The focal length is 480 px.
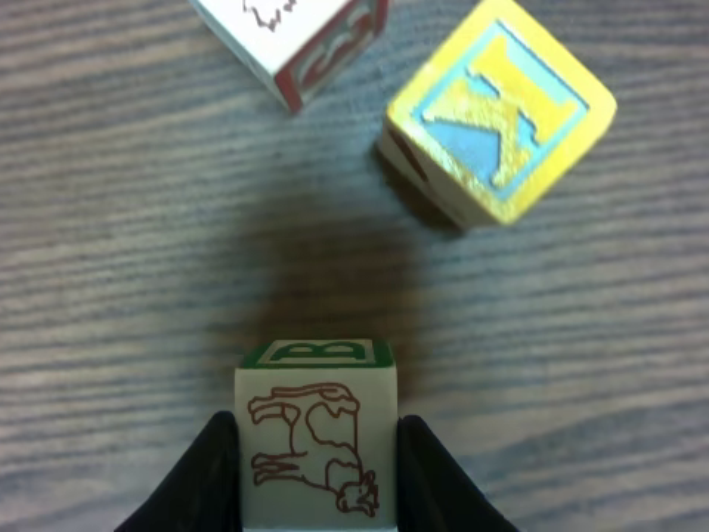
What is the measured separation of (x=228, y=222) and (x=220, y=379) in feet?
0.127

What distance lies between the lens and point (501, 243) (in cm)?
11.6

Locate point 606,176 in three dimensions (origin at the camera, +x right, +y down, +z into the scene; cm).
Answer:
(5.9, -2.1, 11.5)

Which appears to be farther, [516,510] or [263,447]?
[516,510]

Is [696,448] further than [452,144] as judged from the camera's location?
Yes

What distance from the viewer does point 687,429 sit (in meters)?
0.118

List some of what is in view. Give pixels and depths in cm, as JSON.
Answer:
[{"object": "cow-picture cube", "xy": [315, 421], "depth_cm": 8.4}]

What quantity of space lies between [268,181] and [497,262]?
0.058 meters

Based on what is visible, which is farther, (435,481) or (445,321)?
(445,321)

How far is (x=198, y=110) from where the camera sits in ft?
0.375

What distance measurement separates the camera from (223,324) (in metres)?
0.117

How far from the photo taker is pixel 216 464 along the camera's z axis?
0.072 metres

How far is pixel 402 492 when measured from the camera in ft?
0.273

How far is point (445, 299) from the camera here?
0.382 feet

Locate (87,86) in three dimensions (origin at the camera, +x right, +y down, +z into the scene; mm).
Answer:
(-65, -44, 114)

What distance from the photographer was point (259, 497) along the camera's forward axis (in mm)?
83

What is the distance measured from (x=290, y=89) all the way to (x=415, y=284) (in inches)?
2.08
